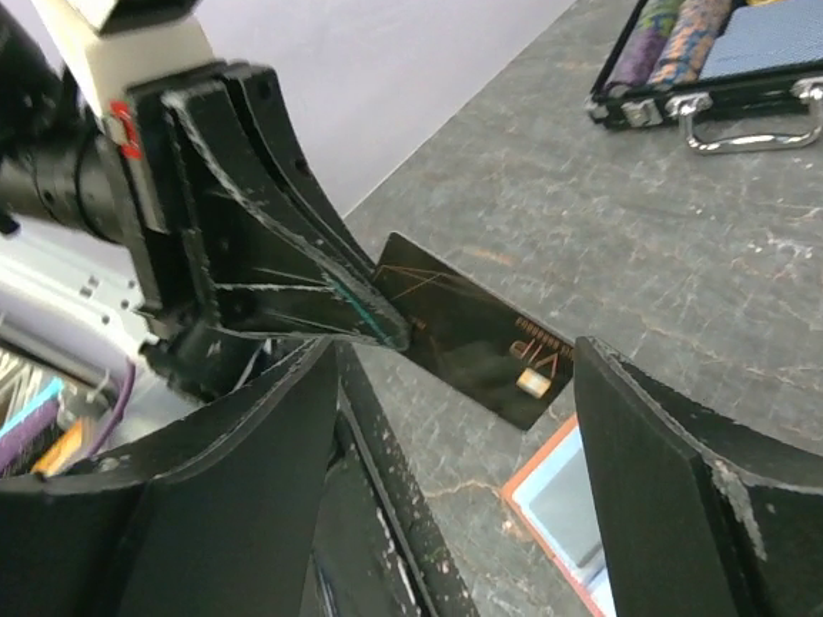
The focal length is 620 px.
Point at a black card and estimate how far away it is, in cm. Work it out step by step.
Location: (482, 346)
Endpoints: (376, 278), (558, 395)
Apparent size = sqrt((558 - 376)**2 + (395 - 278)**2) = 216 px
Real size ~ 8.3 cm
Distance = focal length * real size / apparent size = 620 * 8.3 / 216 = 23.8 cm
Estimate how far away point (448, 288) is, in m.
0.233
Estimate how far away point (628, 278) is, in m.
0.456
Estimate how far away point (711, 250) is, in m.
0.429
